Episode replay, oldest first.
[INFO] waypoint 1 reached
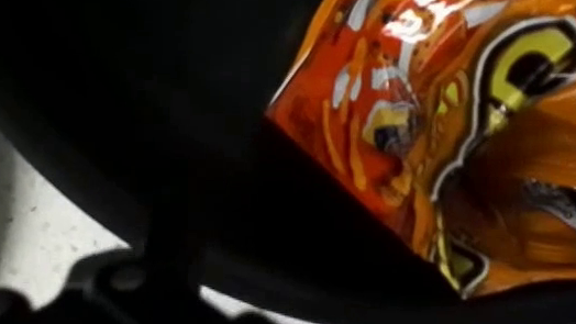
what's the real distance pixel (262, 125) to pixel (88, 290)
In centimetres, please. 14.2
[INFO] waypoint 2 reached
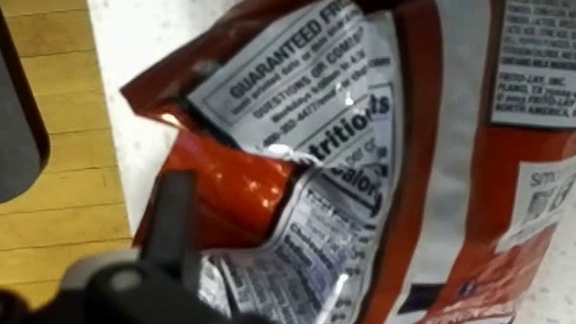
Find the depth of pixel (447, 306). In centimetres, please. 19.3
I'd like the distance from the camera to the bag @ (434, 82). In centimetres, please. 16.7
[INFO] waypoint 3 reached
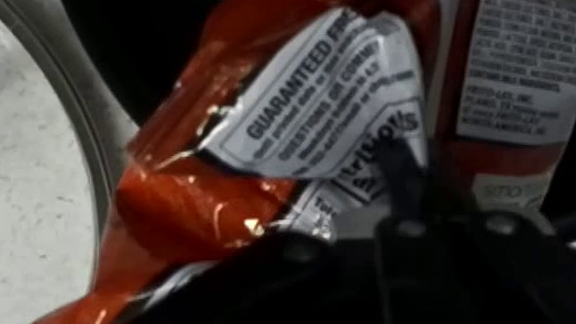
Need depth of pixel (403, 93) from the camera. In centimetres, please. 15.9
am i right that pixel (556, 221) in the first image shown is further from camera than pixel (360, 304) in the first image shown no
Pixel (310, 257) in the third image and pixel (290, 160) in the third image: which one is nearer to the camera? pixel (310, 257) in the third image
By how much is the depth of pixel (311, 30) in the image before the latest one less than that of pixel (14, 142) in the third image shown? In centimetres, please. 13.4
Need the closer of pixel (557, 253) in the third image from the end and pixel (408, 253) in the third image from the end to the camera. pixel (557, 253) in the third image from the end
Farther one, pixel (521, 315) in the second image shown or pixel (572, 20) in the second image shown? pixel (521, 315) in the second image shown
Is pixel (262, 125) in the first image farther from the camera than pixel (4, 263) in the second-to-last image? no
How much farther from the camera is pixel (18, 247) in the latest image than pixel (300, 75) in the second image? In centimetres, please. 14.7
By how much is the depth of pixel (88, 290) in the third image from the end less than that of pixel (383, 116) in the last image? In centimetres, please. 4.6
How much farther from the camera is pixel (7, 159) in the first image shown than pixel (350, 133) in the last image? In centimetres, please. 10.5
